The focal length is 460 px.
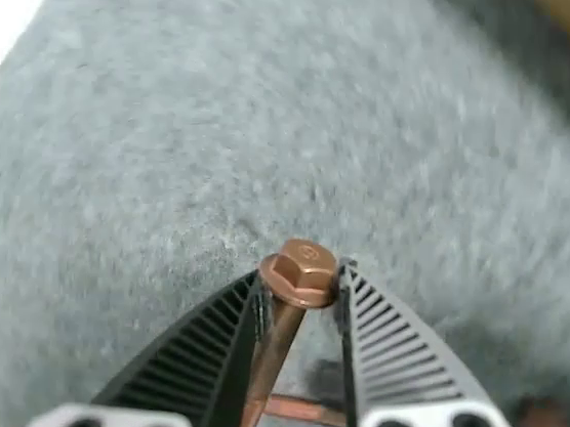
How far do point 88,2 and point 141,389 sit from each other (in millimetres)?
259

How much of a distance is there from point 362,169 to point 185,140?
0.325 ft

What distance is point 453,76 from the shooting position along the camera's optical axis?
8.76 inches

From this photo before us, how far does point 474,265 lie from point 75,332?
21.8 cm

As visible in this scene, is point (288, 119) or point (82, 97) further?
point (82, 97)

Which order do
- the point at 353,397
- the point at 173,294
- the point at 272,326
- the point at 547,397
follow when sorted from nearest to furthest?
the point at 353,397 < the point at 272,326 < the point at 547,397 < the point at 173,294

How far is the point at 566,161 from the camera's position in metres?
0.209

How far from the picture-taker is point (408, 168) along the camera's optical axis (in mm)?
226

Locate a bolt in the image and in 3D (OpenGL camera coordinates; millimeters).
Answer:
(300, 265), at (4, -14, -126)

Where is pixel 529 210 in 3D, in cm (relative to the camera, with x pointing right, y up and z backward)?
(11.2, 0.1, -21.2)

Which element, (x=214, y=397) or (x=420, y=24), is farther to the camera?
(x=420, y=24)

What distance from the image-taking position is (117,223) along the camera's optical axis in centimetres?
26.4

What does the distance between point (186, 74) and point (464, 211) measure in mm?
164

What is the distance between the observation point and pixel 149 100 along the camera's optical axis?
0.862 ft

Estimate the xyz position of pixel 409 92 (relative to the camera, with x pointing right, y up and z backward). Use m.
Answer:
(0.061, 0.060, -0.227)

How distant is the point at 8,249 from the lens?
0.280 meters

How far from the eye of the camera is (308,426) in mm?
232

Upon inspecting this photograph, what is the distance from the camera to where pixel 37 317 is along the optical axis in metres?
0.273
